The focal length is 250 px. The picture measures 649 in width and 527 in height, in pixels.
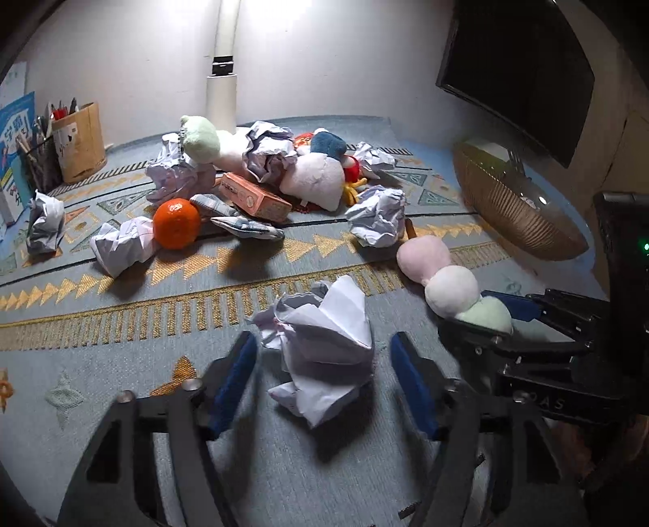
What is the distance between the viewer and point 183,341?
130 millimetres

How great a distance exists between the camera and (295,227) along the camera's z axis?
21.7 centimetres

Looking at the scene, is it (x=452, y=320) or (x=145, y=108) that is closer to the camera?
(x=452, y=320)

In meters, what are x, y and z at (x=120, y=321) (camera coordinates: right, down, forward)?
(-0.137, 0.034, 0.126)

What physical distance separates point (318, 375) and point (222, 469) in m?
0.073

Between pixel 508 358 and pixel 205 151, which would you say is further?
pixel 205 151

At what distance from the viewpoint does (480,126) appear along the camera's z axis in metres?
0.515

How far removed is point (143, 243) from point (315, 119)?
1.290ft

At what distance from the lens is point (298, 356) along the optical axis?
0.326ft

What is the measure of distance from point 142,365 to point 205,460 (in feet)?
0.336

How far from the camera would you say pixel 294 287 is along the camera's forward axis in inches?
6.74

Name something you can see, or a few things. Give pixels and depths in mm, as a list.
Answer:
- small box (256, 197): 176 mm
- crumpled paper ball (325, 349): 97 mm
- patterned mat (122, 308): 133 mm

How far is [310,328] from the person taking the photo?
0.093 m

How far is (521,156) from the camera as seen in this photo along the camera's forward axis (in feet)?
2.072

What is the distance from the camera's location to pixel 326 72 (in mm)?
349

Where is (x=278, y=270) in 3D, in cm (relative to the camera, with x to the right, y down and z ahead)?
(-3.2, 0.0, 18.0)

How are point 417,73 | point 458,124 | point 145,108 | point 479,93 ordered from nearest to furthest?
point 145,108 → point 479,93 → point 417,73 → point 458,124

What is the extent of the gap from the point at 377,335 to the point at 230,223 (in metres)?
0.118
